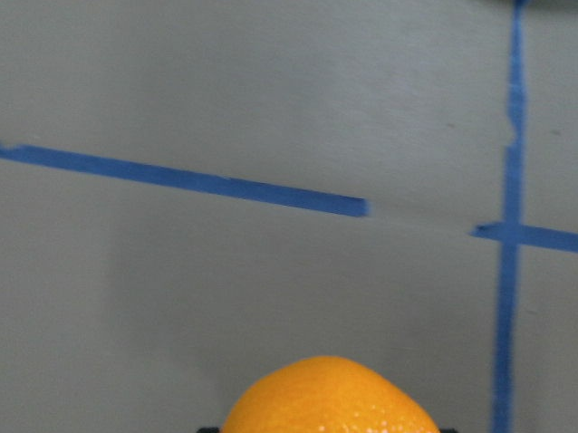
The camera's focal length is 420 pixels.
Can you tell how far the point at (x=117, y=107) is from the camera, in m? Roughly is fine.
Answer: 0.22 m
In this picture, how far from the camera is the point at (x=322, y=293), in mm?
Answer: 204 mm
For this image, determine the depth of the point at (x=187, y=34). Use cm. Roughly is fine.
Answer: 23 cm
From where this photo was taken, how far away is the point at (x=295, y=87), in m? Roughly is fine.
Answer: 0.22 m
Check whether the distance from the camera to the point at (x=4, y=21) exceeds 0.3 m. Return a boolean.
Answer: false
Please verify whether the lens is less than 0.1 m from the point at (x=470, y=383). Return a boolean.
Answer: false
